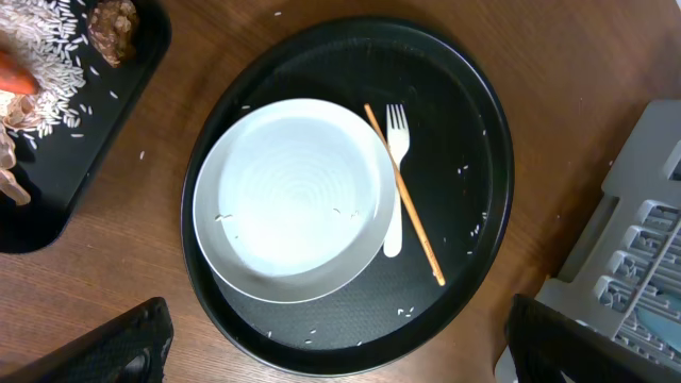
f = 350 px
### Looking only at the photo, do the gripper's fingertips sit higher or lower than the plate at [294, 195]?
Lower

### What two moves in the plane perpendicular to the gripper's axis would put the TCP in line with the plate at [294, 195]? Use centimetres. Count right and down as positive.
[-4.5, 7.2]

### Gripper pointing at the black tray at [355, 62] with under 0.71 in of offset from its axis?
No

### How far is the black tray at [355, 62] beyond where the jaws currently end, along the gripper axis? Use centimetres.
26.7

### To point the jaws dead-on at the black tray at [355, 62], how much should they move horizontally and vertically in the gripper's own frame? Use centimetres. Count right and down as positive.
[1.2, -4.0]

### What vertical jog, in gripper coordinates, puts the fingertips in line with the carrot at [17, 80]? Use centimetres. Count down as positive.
-4.0

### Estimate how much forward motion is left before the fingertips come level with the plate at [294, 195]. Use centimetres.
21.7

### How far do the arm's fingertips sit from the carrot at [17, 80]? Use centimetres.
26.2

